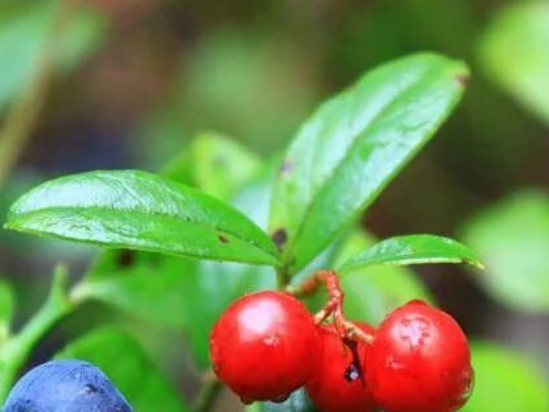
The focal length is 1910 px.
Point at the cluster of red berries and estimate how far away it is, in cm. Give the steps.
Position in the image: (342, 355)
Edge pixels: (210, 337), (471, 374)
Size in pixels = √((471 - 210)² + (374 - 337)²) = 264 px
True size ≈ 1.4 cm
Depth = focal length · true size / size in pixels = 1910 · 1.4 / 264 = 10.1 cm
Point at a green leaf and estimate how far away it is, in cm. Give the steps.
Position in the image: (140, 218)
Edge pixels: (19, 200), (269, 239)
Size in pixels = √((269 - 19)² + (239 - 200)²) = 253 px
True size ≈ 1.4 cm
Depth = focal length · true size / size in pixels = 1910 · 1.4 / 253 = 10.6 cm
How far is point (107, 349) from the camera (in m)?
0.119
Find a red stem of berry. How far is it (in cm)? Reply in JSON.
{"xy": [331, 304], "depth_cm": 10.5}
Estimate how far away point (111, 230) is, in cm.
10.1
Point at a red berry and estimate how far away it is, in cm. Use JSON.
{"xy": [419, 363], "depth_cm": 10.0}
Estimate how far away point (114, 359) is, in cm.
12.0
